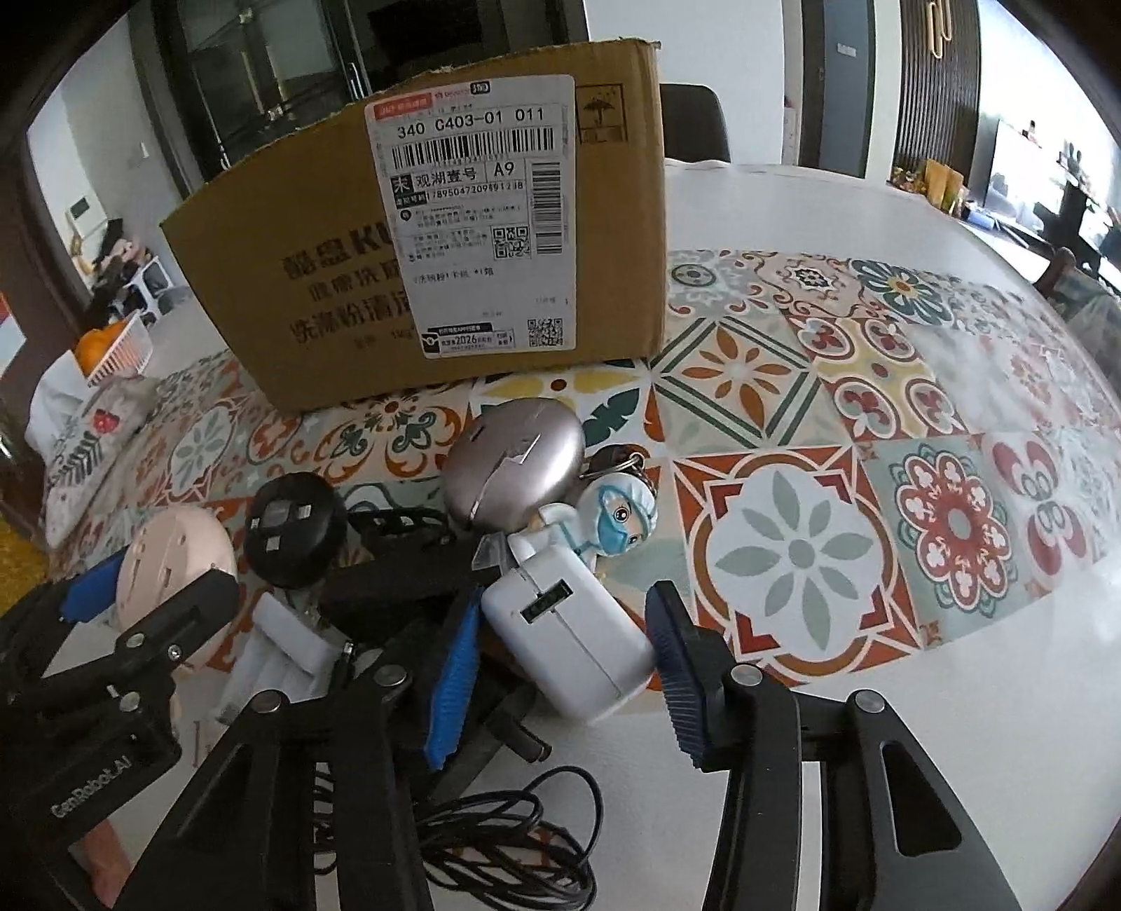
From the camera's point of view, is the cardboard box or the white battery charger farther away? Tell me briefly.
The farther one is the cardboard box.
Tell me how wide the white battery charger is. Report lengths in cm. Tell me briefly.
2.9 cm
